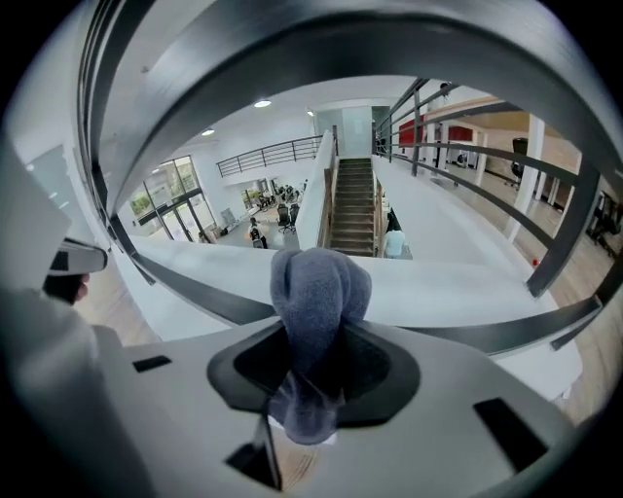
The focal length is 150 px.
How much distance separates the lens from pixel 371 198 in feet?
13.41

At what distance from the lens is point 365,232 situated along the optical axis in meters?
3.80

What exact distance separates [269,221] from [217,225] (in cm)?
288.8

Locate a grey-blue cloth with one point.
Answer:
[321,293]

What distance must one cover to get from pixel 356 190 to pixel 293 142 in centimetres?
335.4

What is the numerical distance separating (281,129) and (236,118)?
2018 millimetres

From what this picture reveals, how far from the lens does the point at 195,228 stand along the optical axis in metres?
6.08

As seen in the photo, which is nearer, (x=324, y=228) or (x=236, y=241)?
(x=324, y=228)

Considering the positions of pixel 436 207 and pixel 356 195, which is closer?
pixel 436 207

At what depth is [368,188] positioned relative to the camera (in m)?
4.24

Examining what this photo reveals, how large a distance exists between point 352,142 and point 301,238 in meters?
6.02

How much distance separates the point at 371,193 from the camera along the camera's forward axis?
13.630 feet

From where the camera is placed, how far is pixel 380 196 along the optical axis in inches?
131.48

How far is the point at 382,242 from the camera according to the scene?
2937 millimetres

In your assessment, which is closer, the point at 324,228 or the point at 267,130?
the point at 324,228

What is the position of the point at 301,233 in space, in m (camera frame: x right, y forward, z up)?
(-0.216, 2.493, 0.172)

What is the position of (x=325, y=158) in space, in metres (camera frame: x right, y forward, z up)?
(0.325, 3.750, 2.397)

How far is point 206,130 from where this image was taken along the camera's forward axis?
4152 millimetres
